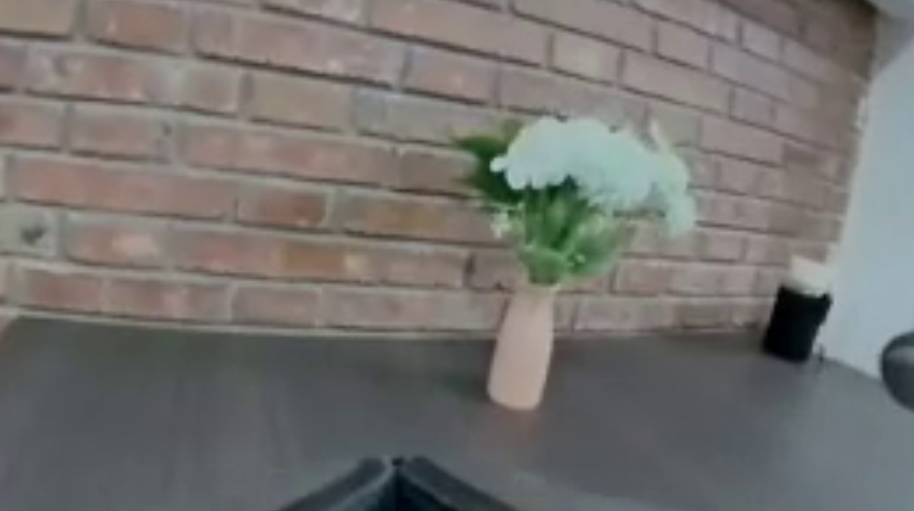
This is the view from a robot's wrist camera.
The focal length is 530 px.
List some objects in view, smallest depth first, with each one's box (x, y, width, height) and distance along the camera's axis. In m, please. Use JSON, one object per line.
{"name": "white flower bouquet", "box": [459, 116, 234, 171], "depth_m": 0.430}
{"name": "pink vase", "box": [487, 287, 70, 123], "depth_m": 0.506}

